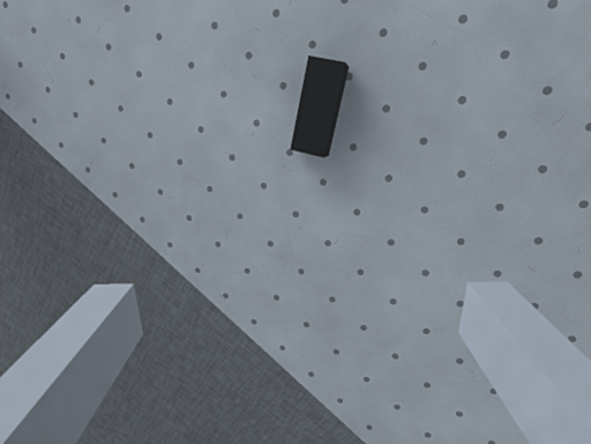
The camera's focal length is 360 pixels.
- Which is nearest the camera out of the block near (319,105) and the point at (344,305)?
1. the block near (319,105)
2. the point at (344,305)
- 1.
- Which is nearest the camera out of the point at (441,276) and the point at (491,52)?
1. the point at (491,52)
2. the point at (441,276)
- 1.
- Report the depth value at the point at (393,195).
1. 18.6 cm
2. 9.9 cm
3. 5.2 cm
4. 35.2 cm
- 1.
- depth of the point at (251,101)
1. 40.5 cm
2. 19.4 cm
- 2.
- what depth is the point at (456,346) at
1. 29.1 cm
2. 19.7 cm
3. 43.1 cm
- 2.
